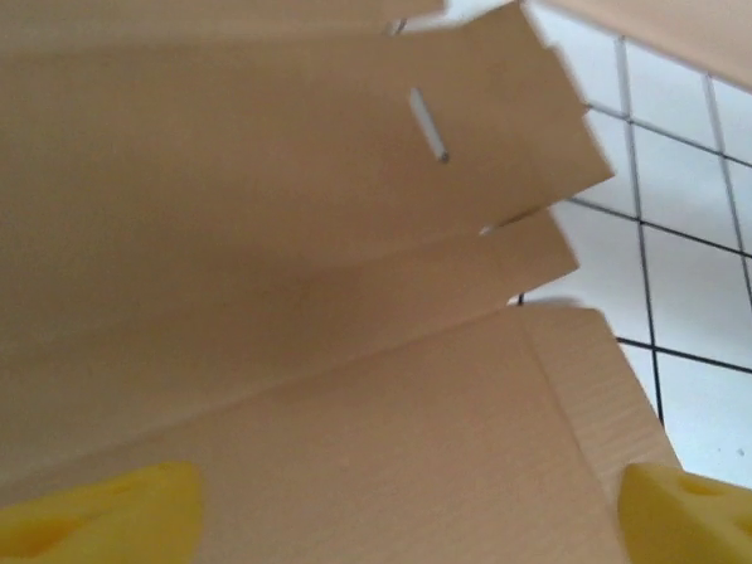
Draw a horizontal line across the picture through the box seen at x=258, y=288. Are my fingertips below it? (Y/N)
Y.
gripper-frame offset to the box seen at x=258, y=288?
0.075 meters to the left, 0.034 meters down, 0.163 meters forward.
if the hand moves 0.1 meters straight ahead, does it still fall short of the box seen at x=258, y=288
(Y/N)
Y.
